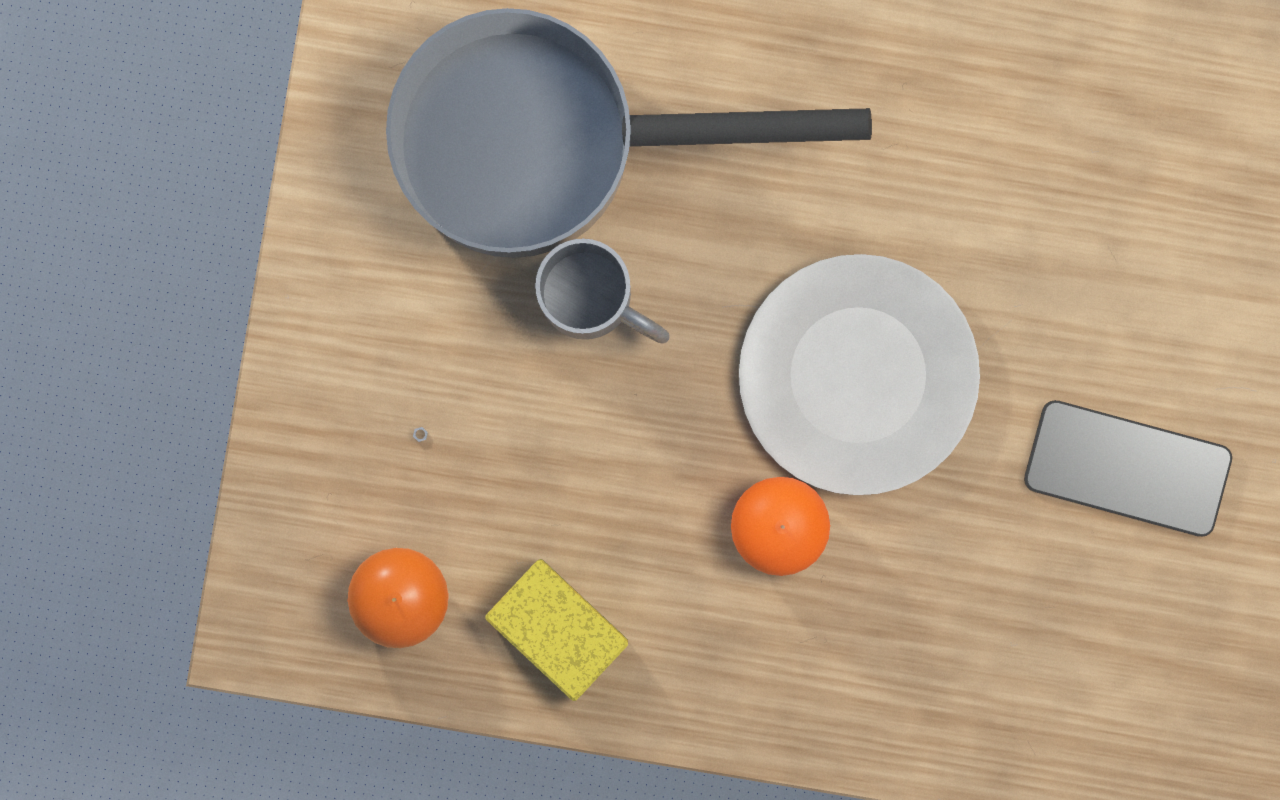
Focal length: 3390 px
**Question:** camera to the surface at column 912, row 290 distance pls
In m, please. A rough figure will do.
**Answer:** 2.4 m

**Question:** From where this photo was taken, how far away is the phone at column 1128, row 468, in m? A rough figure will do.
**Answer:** 2.4 m

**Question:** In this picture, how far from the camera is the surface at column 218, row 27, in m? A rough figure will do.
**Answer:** 3.4 m

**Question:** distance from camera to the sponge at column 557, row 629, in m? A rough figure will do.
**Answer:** 2.4 m

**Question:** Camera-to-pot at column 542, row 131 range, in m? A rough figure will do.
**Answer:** 2.4 m

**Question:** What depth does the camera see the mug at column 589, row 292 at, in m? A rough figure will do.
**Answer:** 2.4 m

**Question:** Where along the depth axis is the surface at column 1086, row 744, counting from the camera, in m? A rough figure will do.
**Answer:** 2.4 m

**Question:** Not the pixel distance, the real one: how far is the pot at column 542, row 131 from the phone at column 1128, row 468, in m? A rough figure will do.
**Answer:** 0.5 m

